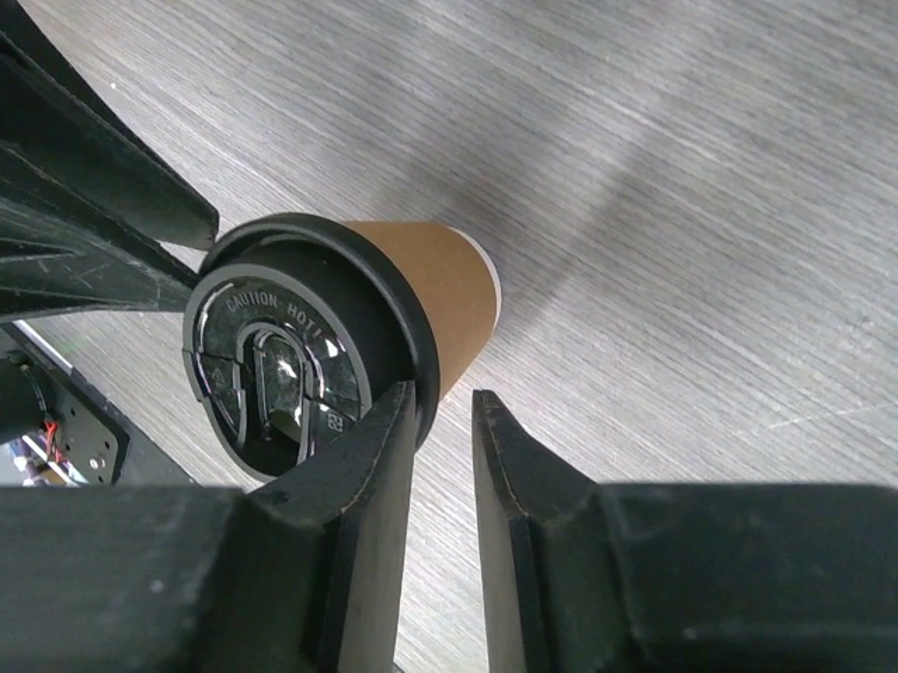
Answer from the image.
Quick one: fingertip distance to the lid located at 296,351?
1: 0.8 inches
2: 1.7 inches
2
